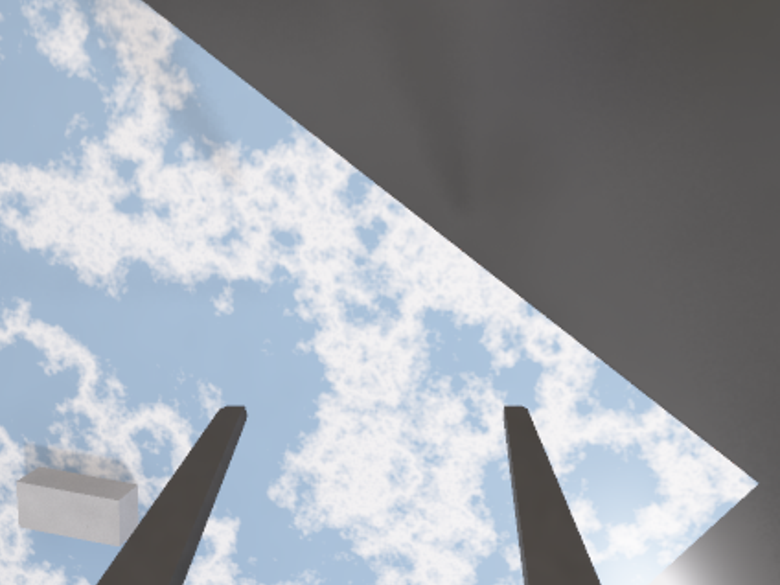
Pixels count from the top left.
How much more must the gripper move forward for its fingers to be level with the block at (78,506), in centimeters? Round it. Looks like 3 centimeters.
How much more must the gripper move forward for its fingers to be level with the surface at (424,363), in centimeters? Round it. Looks like 5 centimeters.
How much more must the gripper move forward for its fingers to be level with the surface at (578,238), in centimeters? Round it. Looks like 6 centimeters.
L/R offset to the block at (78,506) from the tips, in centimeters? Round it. 13 centimeters left, approximately.
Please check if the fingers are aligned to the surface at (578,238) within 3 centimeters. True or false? False
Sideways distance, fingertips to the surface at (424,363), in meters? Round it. Around 0.01 meters right.
